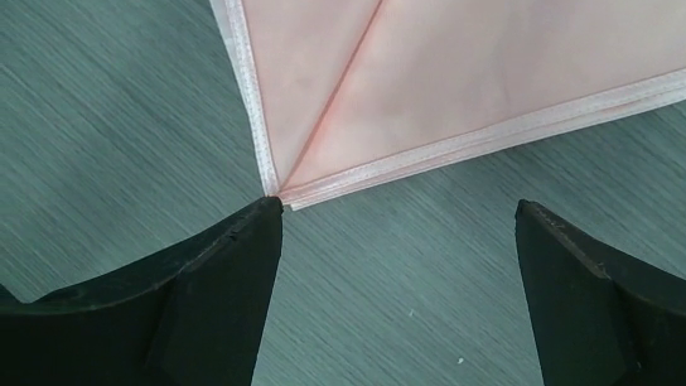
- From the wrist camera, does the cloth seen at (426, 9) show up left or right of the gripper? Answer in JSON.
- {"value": "right"}
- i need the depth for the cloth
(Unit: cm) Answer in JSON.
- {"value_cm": 22.7}
